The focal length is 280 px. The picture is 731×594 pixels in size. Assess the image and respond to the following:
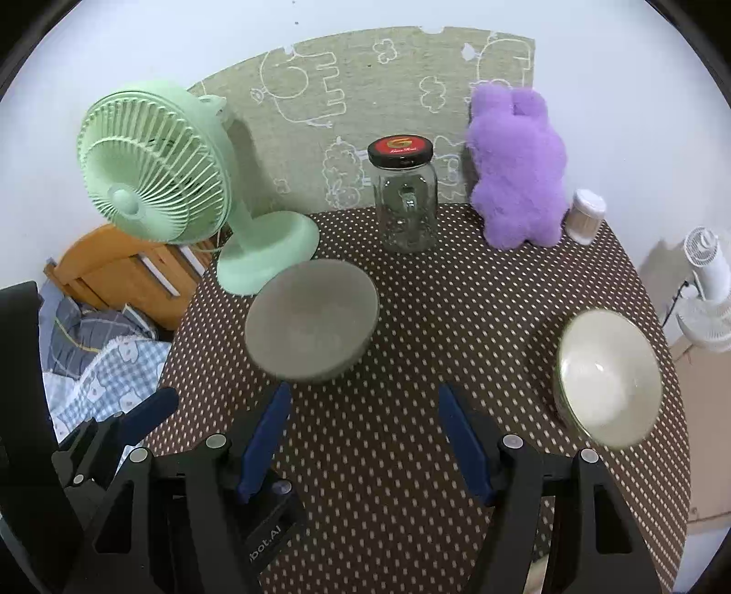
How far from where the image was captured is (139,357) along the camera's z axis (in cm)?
60.5

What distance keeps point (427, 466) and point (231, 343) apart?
0.259 m

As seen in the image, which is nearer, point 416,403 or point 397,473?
point 397,473

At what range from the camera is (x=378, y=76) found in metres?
0.261

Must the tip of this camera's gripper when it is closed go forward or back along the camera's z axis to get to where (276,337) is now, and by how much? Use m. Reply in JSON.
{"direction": "forward", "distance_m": 0.102}

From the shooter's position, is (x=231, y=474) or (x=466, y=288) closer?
(x=231, y=474)

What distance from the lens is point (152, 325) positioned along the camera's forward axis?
71.5 centimetres

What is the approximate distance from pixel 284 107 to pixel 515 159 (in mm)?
304

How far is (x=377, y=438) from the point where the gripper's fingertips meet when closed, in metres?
0.129

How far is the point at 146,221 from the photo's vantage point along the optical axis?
0.687ft

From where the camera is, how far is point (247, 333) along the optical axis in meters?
0.237

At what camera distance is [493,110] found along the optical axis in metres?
0.248

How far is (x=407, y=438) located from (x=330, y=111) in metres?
0.397

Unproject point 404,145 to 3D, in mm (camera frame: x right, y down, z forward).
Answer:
(43, -176, 257)

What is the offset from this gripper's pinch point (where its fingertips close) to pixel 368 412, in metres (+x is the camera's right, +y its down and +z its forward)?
(0.004, 0.056, 0.118)

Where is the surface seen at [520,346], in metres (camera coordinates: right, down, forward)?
(0.160, 0.035, 0.255)

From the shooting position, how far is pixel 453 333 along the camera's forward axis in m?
0.279

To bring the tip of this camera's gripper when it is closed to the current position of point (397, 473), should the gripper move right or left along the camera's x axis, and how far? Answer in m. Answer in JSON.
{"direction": "right", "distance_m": 0.028}

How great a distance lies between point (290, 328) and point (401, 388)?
0.115 m

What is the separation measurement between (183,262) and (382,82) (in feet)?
1.774

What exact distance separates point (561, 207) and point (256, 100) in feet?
1.396

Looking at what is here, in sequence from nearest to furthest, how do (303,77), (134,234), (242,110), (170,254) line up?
(134,234) < (303,77) < (242,110) < (170,254)

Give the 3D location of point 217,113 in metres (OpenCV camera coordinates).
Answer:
(-0.169, -0.231, 0.233)

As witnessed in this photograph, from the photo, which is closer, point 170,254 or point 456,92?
point 456,92

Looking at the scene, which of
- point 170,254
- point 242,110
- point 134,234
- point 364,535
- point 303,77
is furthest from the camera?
point 170,254

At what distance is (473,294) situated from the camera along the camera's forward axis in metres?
0.301

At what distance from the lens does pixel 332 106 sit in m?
0.300
